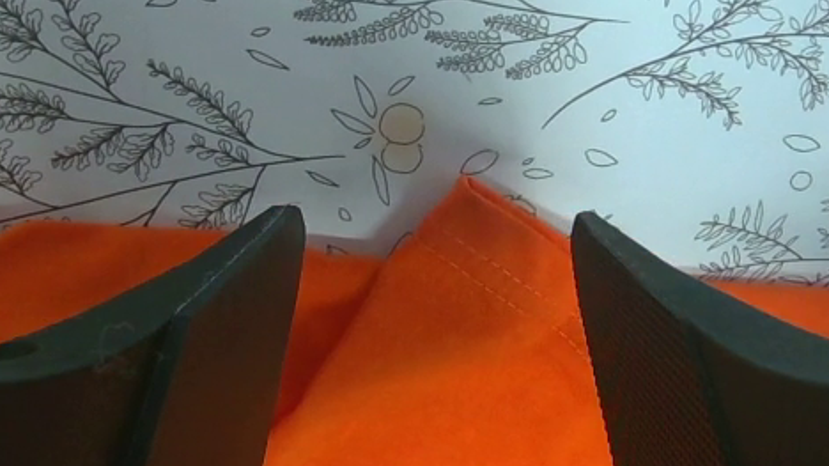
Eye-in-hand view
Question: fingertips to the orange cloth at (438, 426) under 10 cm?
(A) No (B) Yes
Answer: B

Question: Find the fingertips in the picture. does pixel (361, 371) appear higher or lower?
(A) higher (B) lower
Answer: B

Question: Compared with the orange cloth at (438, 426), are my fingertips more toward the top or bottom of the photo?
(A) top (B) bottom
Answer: A

